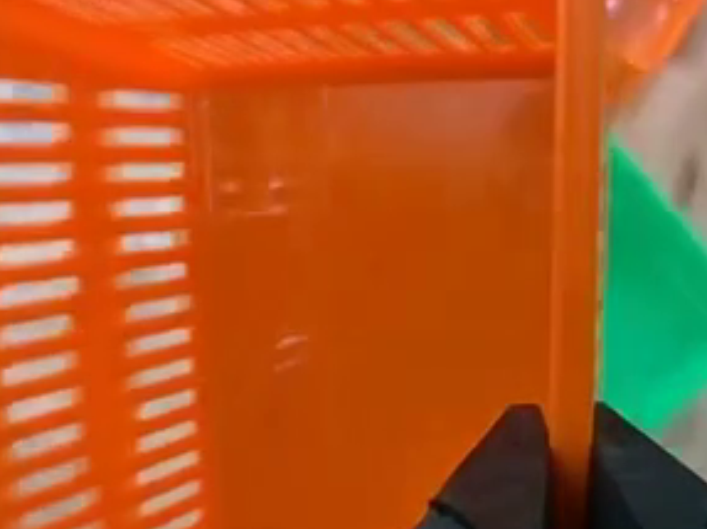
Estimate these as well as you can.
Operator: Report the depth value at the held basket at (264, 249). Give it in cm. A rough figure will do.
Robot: 18 cm
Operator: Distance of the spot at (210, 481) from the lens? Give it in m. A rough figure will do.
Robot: 0.18 m
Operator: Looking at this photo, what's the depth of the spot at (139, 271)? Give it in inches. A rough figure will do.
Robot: 7 in
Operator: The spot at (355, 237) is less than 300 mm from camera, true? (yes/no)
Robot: Yes
